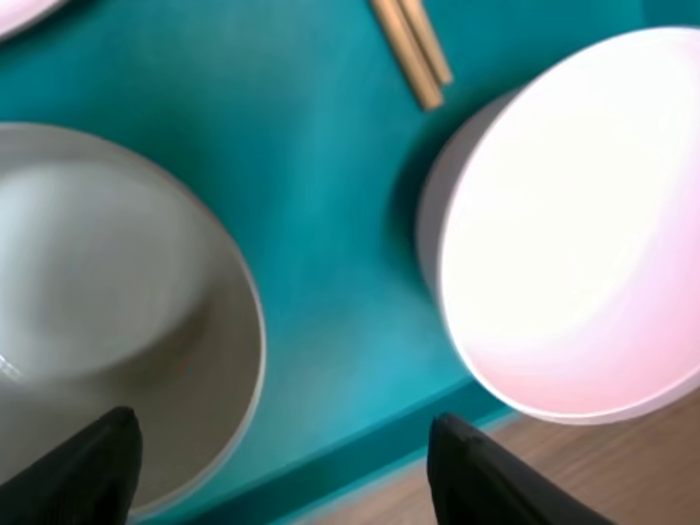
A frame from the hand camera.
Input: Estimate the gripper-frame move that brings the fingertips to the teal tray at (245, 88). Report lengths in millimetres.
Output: Left 14 mm / up 55 mm / forward 101 mm.
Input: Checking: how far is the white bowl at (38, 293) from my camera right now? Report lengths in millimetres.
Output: 167 mm.
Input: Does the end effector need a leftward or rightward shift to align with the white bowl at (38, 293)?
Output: Left.
